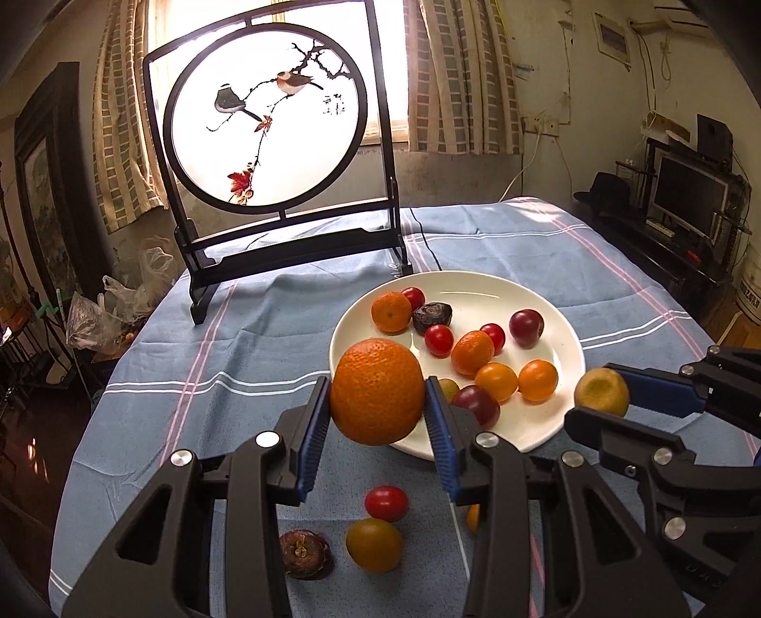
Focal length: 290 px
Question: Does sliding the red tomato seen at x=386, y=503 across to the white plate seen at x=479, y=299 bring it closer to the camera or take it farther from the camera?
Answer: Farther.

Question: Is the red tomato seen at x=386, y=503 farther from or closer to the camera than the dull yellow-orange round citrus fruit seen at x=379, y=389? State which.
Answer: Farther.

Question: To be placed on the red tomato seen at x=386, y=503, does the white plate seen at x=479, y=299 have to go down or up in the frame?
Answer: Down.

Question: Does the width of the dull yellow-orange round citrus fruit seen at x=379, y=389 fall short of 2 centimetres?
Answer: No.

